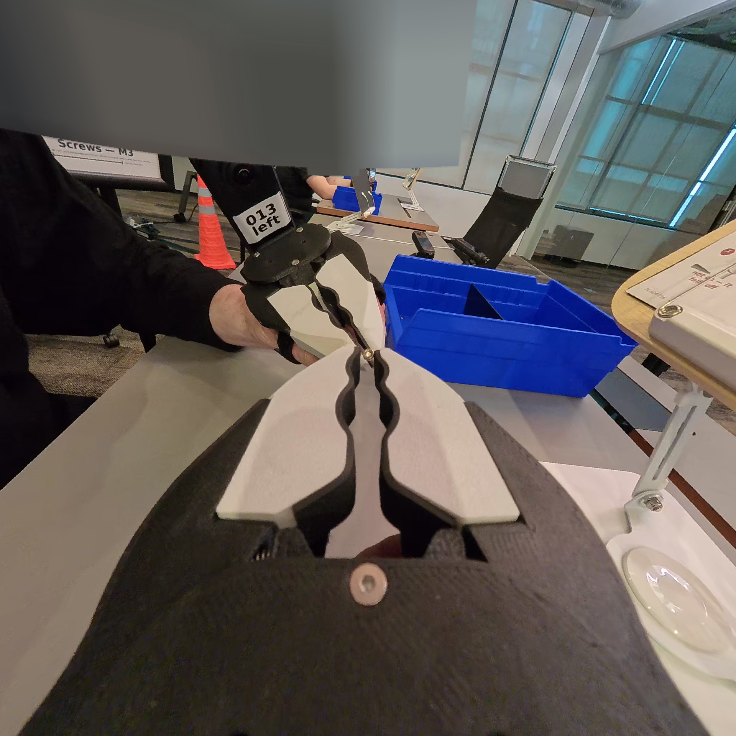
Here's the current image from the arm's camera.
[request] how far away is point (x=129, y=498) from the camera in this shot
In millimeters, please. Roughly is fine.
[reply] 221 mm
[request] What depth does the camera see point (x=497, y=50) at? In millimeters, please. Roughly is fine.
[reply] 3889 mm
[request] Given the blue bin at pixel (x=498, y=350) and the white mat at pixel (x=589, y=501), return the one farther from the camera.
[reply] The blue bin
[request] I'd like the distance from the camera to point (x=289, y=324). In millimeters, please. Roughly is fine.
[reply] 194 mm
